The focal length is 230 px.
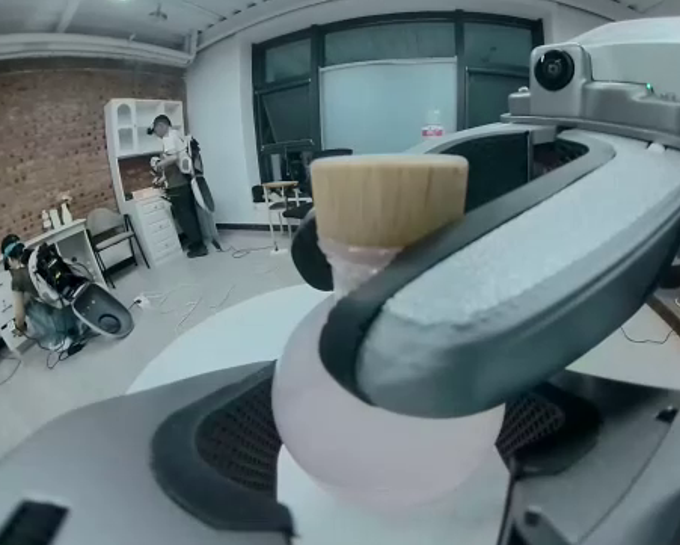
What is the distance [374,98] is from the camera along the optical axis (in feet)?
7.004

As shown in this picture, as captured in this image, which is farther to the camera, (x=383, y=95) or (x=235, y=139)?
(x=235, y=139)

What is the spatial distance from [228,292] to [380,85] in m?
2.592

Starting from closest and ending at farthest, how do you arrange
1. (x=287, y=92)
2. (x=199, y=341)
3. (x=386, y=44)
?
(x=199, y=341) < (x=386, y=44) < (x=287, y=92)

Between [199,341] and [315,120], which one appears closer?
[199,341]

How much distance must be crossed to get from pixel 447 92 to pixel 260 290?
267.1cm

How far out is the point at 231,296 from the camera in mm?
1658

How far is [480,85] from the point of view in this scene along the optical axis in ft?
5.333

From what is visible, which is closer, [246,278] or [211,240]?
[246,278]

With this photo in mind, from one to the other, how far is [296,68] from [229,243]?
2.339 metres

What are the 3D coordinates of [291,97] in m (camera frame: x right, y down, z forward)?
(-0.702, -2.193, 2.438)

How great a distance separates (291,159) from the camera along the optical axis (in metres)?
2.818

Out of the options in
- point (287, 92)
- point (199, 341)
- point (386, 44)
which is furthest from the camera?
point (287, 92)

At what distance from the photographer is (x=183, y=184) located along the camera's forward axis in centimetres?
213.1

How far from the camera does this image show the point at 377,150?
241.0 centimetres

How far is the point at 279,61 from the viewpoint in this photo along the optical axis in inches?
88.85

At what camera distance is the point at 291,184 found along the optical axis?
7.211ft

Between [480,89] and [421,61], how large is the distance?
0.725m

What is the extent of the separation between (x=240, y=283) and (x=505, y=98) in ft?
10.430

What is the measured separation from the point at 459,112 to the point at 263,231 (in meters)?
2.792

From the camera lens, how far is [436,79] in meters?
1.786

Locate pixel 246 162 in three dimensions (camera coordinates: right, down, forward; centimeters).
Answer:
(-125.7, -139.2, 272.4)

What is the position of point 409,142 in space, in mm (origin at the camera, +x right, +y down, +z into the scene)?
(750, -1479, 2238)
